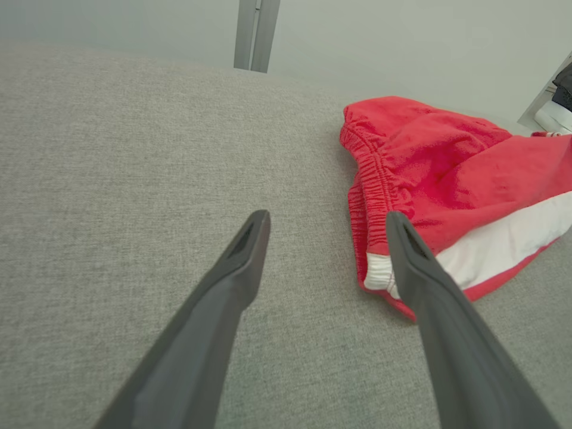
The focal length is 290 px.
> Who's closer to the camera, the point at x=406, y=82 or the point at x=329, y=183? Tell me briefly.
The point at x=329, y=183, by the look of it.
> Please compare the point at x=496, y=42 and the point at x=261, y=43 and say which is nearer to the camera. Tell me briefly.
Closer: the point at x=261, y=43
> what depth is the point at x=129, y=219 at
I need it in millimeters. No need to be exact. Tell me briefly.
Roughly 172 millimeters.
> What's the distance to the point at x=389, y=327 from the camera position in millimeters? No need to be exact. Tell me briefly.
Roughly 163 millimeters from the viewpoint.
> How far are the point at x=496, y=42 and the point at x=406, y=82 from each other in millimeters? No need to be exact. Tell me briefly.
278 millimeters or so.
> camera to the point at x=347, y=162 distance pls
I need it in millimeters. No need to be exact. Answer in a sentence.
It's about 254 millimeters away.
